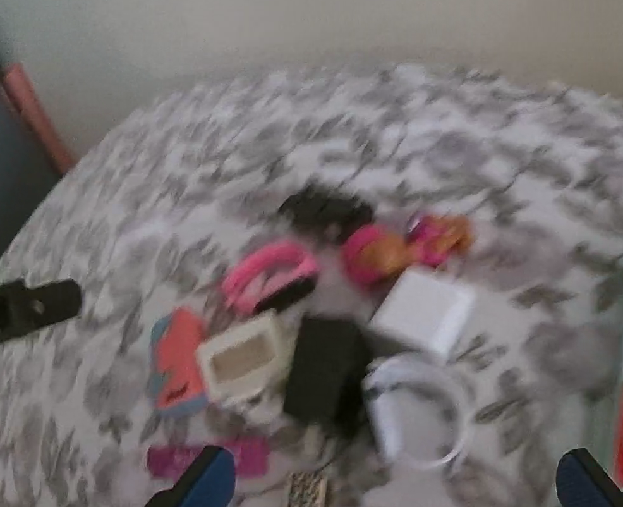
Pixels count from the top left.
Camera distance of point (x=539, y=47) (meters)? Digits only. 0.372
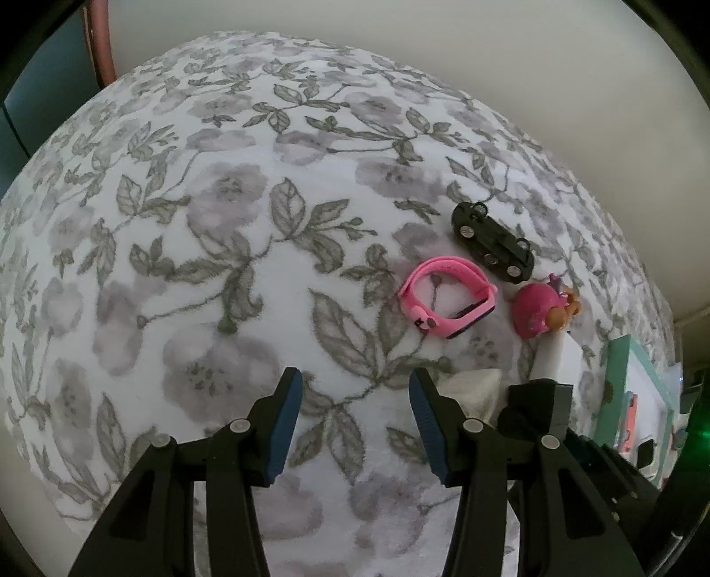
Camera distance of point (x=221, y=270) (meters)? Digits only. 0.154
